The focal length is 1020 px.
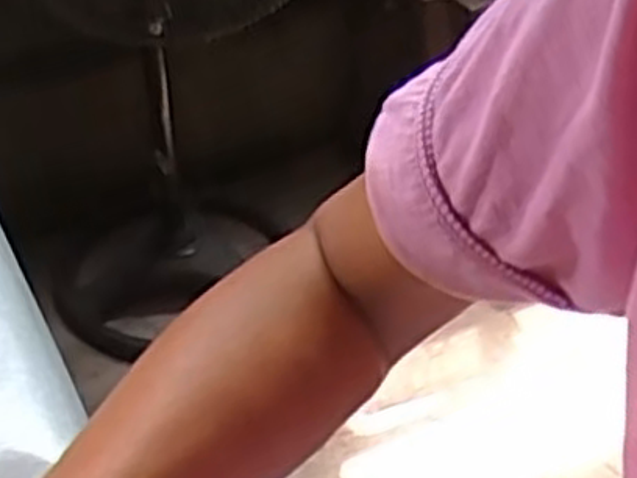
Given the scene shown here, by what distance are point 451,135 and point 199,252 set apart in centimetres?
148.9

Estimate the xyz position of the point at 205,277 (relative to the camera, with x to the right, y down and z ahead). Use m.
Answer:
(-0.197, 0.066, 1.766)

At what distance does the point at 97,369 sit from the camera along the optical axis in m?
1.618

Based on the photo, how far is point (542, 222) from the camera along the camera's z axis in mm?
288

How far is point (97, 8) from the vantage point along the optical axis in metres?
1.329

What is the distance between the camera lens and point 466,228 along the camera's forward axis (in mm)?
308

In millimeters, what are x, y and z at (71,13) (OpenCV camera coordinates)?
(-331, -303, 1332)

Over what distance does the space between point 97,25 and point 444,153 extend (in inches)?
45.09

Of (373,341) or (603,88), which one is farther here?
(373,341)

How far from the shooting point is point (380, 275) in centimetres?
36.3

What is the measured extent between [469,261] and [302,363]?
68 millimetres

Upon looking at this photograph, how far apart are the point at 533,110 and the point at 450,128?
0.107 feet

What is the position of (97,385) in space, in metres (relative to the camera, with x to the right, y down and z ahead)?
(-0.350, 0.232, 1.606)

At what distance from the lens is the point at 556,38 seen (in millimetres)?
267

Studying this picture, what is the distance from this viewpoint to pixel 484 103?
290 mm

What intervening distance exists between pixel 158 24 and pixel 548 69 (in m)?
1.189

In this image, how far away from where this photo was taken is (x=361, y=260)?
363 mm

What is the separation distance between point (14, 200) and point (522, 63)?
1589 millimetres

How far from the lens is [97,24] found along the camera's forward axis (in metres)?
1.364
